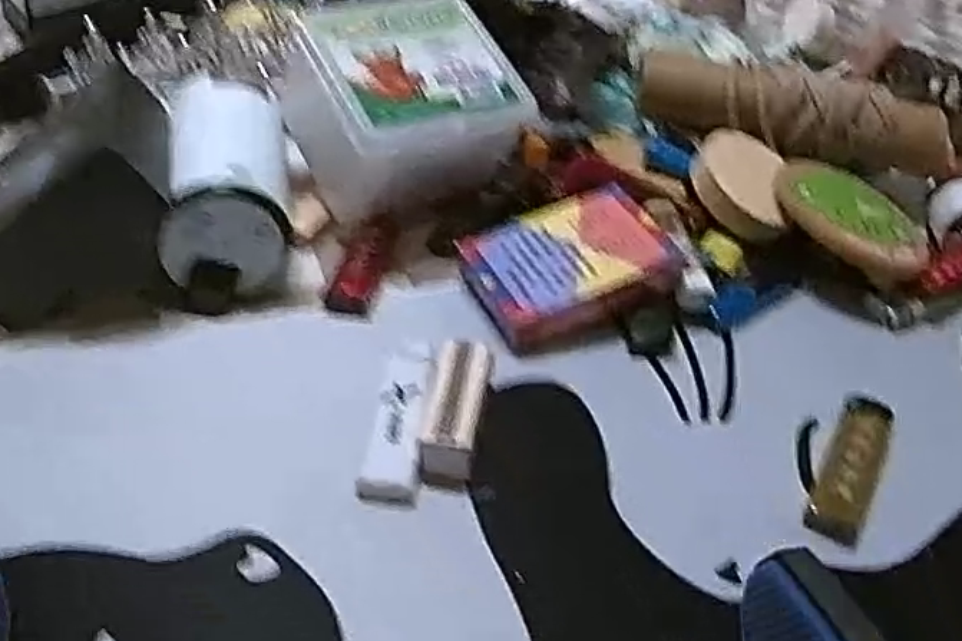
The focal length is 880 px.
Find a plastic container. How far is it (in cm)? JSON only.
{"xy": [403, 102], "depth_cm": 39.4}
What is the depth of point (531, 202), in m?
0.456
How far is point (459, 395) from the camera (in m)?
0.329
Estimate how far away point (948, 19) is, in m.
0.787
